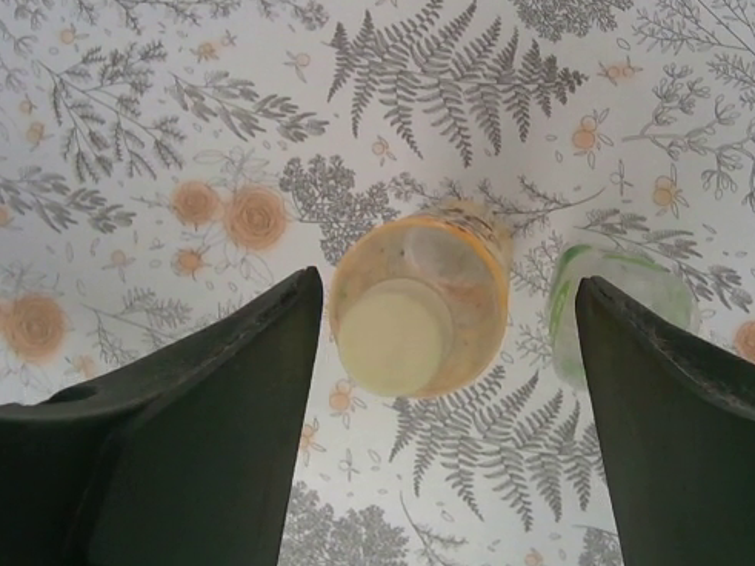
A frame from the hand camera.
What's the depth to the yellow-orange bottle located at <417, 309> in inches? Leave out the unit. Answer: 6.5
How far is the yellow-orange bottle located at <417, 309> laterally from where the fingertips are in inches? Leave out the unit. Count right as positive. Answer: -0.3
